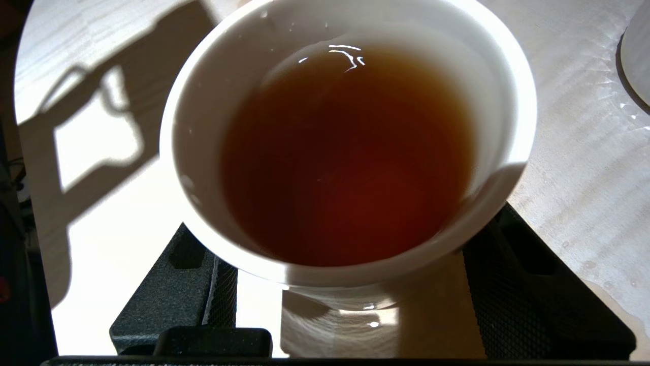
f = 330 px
please estimate depth for the spot at pixel 551,80 161 millimeters.
What's the camera's distance to the spot at pixel 132,277? 171 millimeters.
How far do you reckon the spot at pixel 551,80 is from the spot at pixel 23,251? 394 millimeters.
Report the depth value at the spot at pixel 152,303. 65 millimeters.
I need the actual distance from the spot at pixel 631,31 to the spot at pixel 132,277, not the on-screen one. 270 millimeters.
